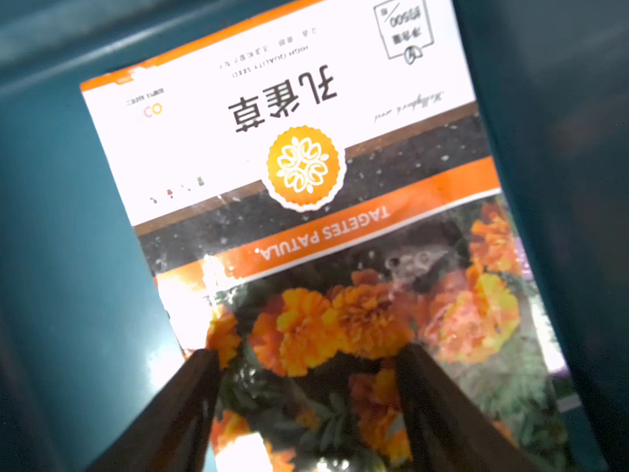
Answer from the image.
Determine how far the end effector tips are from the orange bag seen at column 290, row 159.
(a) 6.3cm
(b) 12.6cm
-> (a)
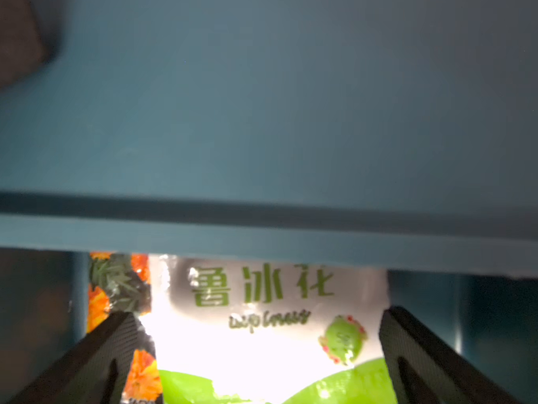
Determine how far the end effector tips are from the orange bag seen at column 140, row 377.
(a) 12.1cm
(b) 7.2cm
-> (b)
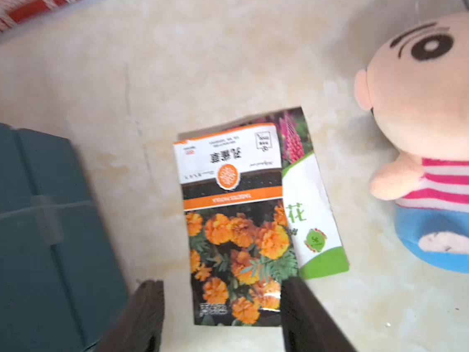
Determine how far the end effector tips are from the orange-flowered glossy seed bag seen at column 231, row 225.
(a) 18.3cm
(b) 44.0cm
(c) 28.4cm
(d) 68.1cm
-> (a)
